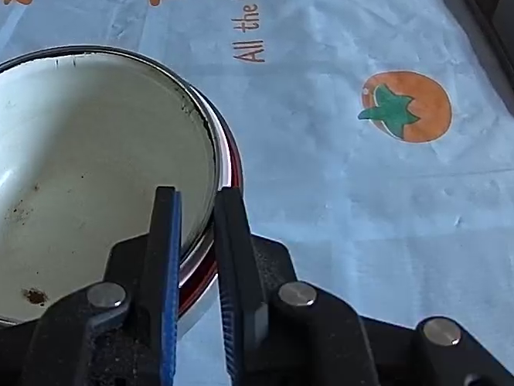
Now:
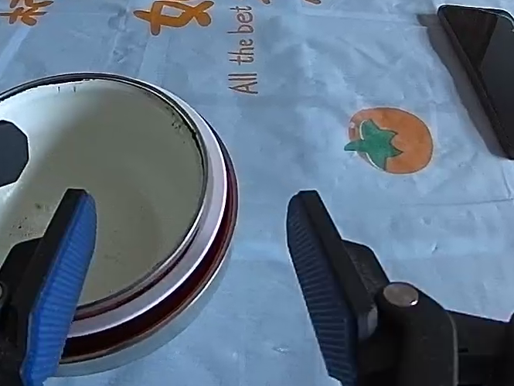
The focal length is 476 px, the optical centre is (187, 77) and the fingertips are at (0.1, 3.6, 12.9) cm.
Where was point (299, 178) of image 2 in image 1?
[312, 150]
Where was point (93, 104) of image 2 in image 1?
[87, 78]
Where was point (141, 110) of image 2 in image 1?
[138, 83]
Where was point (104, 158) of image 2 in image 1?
[102, 136]
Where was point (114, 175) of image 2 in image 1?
[114, 154]
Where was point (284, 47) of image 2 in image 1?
[290, 11]
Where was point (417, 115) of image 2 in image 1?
[434, 78]
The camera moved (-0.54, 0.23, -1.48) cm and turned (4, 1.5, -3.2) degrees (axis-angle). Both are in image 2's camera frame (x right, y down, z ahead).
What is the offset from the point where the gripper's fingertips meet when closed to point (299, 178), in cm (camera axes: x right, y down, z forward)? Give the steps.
In image 1: (312, 150)
Lens distortion: small
Corrected for the turn = (312, 150) rotated by (-4, -1.5, 3.2) degrees = (295, 190)
Parallax in y = 190 - 178 = 12 px
Pixels from centre = 190 - 77 = 113 px
Depth = (focal length * move down - pixels from centre * move ahead) / parallax = (476 * 0.23 - 113 * (-1.48)) / 12 = (109.48 - (-167.24)) / 12 = 276.72 / 12 = 23.1 cm
Right of the camera ~ 5.6 cm
Down from the camera ~ 5.0 cm
From the fingertips = (right, down, depth) - fingertips = (5.6, 5.0, 23.1) - (0.1, 3.6, 12.9) = (5.5, 1.4, 10.2) cm
If I closed now, would that point be between the fingertips? no
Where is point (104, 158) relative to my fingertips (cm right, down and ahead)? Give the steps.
In image 1: (102, 136)
Lens distortion: small
Corrected for the turn = (102, 136) rotated by (-4, -1.5, 3.2) degrees = (84, 165)
Parallax in x = 84 - 104 = -20 px
Pixels from centre = 84 - 187 = -103 px
Depth = (focal length * move right - pixels from centre * move ahead) / parallax = (476 * (-0.54) - (-103) * (-1.48)) / (-20) = (-257.04 - 152.44) / (-20) = -409.48 / (-20) = 20.5 cm
Right of the camera = (x - centre x) * depth / focal length = (104 - 187) * 20.5 / 476 = -3.6 cm
Down from the camera = (y - centre y) * depth / focal length = (158 - 77) * 20.5 / 476 = 3.5 cm
From the fingertips = (right, down, depth) - fingertips = (-3.6, 3.5, 20.5) - (0.1, 3.6, 12.9) = (-3.7, -0.1, 7.6) cm
If I closed now, would that point be between the fingertips? no
